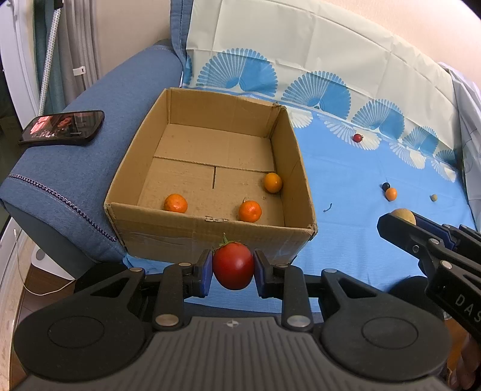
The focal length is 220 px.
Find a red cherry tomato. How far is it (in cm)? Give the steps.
Position in the image: (233, 262)
Edges: (233, 242), (233, 289)
Span in the image = 289 - 242 = 47 px
Physical span ≈ 3.0 cm
Distance from the camera = focal length * physical span / span in the image = 220 * 3.0 / 47 = 14.0 cm
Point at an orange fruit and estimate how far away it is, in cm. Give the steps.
Position in the image: (249, 210)
Edges: (238, 211), (261, 211)
Span in the image = 261 - 238 = 23 px
Physical span ≈ 3.9 cm
Distance from the camera = focal length * physical span / span in the image = 220 * 3.9 / 23 = 37.3 cm
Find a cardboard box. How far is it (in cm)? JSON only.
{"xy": [206, 147], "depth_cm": 49.6}
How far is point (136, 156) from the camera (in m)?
0.35
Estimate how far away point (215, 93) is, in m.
0.47
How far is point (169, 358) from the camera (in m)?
0.04
